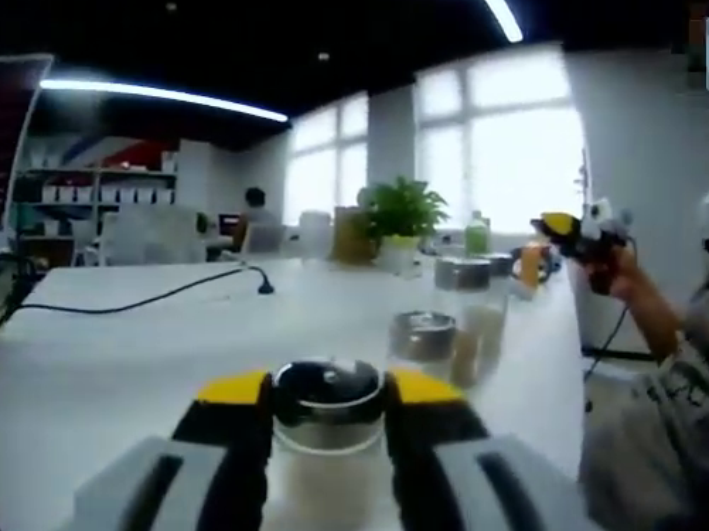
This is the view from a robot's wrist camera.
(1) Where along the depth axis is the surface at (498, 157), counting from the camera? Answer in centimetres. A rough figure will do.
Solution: About 230 centimetres.
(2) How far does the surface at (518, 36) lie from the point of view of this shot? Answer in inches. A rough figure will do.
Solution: About 62 inches.
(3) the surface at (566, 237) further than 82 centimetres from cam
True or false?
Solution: False.
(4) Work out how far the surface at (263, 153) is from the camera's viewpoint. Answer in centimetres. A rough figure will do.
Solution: About 503 centimetres.
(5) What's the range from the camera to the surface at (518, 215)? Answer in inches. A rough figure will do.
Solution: About 88 inches.
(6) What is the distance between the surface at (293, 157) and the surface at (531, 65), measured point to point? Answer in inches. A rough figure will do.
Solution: About 145 inches.
